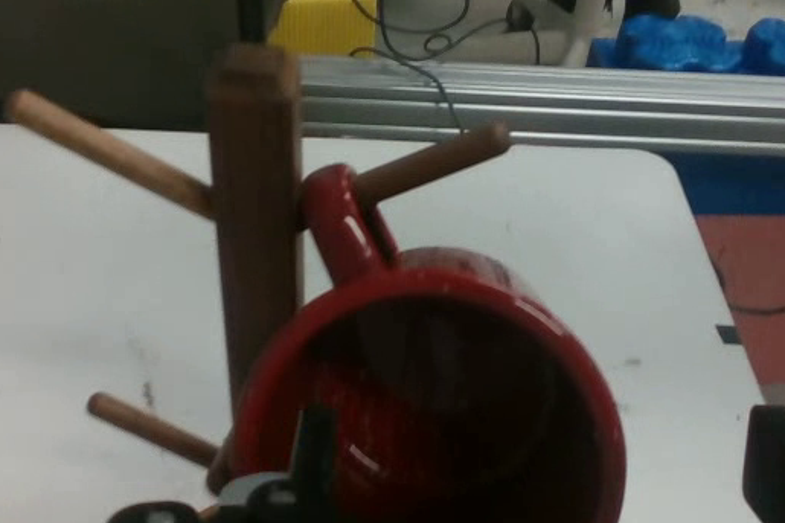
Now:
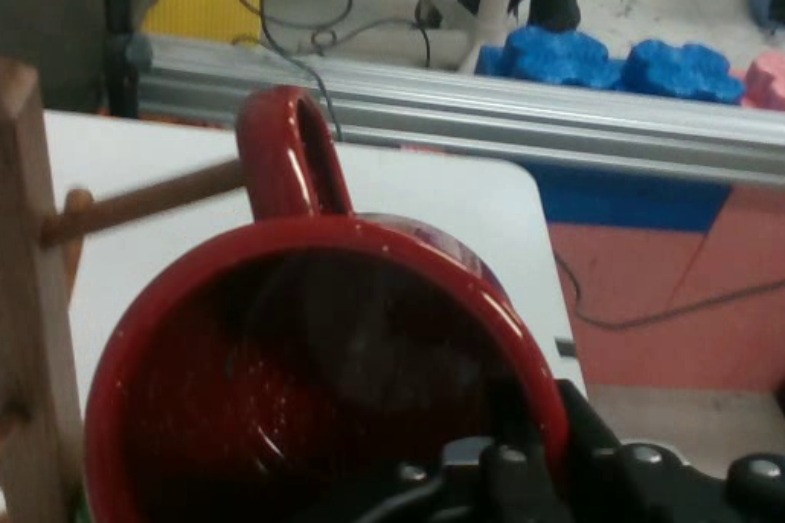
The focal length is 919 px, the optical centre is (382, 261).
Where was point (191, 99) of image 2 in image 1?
[316, 112]
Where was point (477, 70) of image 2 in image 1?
[590, 64]
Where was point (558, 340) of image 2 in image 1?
[720, 328]
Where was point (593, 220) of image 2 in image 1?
[721, 207]
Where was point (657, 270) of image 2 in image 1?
out of view
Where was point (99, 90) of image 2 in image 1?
hidden
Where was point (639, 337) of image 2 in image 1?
[772, 327]
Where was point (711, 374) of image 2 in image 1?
out of view
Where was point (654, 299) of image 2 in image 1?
out of view
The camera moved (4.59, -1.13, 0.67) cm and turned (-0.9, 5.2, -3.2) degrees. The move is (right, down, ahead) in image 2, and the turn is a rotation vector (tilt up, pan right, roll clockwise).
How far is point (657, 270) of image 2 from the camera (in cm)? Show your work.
Match in image 1: out of view, so can't triangulate
Depth ≈ 120.2 cm
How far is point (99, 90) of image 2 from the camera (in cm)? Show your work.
Match in image 1: hidden, so can't triangulate
Depth ≈ 81.7 cm
